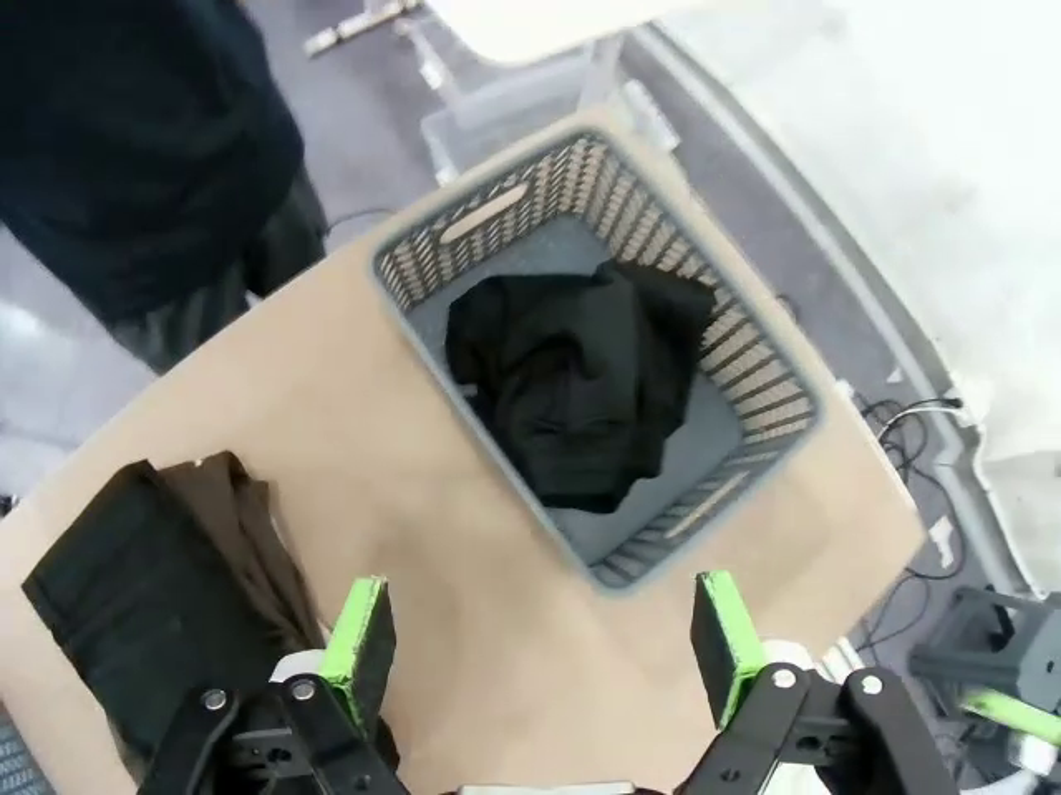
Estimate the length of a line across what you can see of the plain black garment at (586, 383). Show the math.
Physical size ≈ 20.6 cm
Opposite edges: (446, 347), (687, 410)
Size in pixels = √((687 - 446)² + (410 - 347)²) = 249 px
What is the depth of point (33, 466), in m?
1.254
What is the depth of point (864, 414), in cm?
151.7
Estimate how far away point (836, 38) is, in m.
1.170
